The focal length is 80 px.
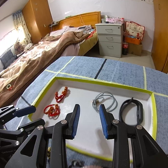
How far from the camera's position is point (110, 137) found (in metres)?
0.06

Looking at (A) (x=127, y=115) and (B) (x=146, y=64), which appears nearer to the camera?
(A) (x=127, y=115)

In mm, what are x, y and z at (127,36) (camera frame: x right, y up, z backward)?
(729, 828, -1045)

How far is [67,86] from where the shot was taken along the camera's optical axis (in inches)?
9.55

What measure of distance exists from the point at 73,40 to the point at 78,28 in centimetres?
76.5

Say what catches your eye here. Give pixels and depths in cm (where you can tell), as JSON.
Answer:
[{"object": "bed", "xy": [35, 54], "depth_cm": 89.4}, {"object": "black band", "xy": [131, 111]}, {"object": "grey cord bracelet", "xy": [105, 102]}]

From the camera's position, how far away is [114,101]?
6.89 inches

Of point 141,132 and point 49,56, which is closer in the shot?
point 141,132

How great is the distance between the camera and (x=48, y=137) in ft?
0.21

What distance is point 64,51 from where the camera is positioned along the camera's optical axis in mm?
674

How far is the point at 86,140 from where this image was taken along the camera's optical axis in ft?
0.42

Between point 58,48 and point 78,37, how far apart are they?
520 millimetres

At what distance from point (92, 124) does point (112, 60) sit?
24.6 cm

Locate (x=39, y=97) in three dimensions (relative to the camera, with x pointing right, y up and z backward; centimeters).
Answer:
(-12.3, -3.5, -19.2)

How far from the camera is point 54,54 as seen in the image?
2.064 feet

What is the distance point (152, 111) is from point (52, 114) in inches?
9.19

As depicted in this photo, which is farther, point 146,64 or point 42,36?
point 42,36

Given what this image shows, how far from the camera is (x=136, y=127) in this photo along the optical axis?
5.9cm
